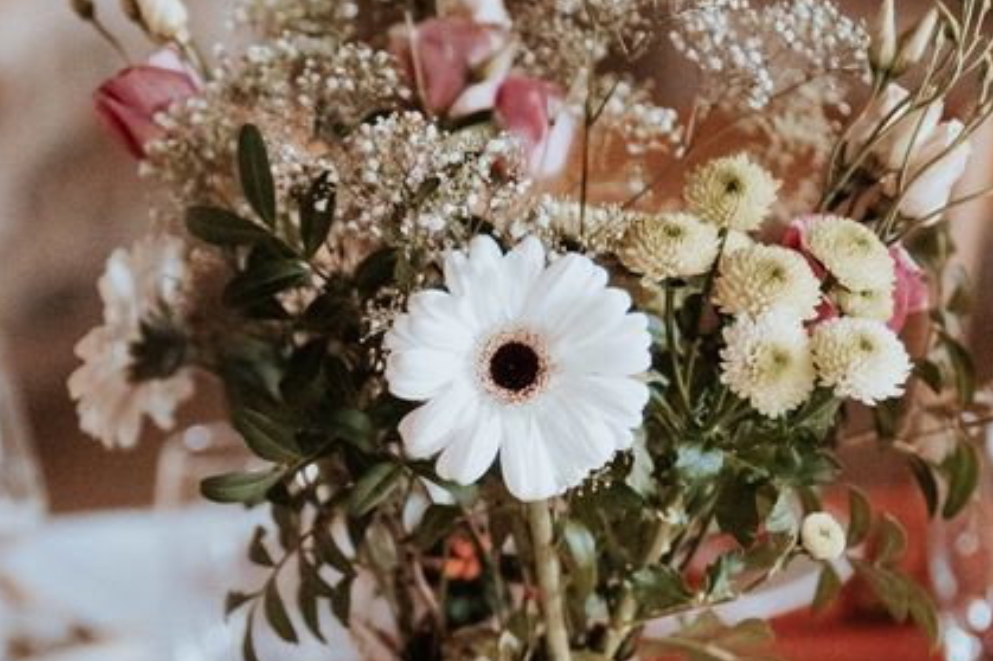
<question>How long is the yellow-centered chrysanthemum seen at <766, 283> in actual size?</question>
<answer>3.6 centimetres</answer>
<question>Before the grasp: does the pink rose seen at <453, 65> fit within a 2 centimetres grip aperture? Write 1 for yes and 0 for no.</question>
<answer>0</answer>
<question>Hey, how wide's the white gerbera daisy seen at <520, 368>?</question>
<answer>8.8 centimetres</answer>
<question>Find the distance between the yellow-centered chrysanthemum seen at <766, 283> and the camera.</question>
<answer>111.8 centimetres</answer>
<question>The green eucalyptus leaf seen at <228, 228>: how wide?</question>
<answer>1.3 centimetres</answer>
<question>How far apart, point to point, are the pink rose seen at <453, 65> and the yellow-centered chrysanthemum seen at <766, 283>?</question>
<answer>18.7 centimetres</answer>
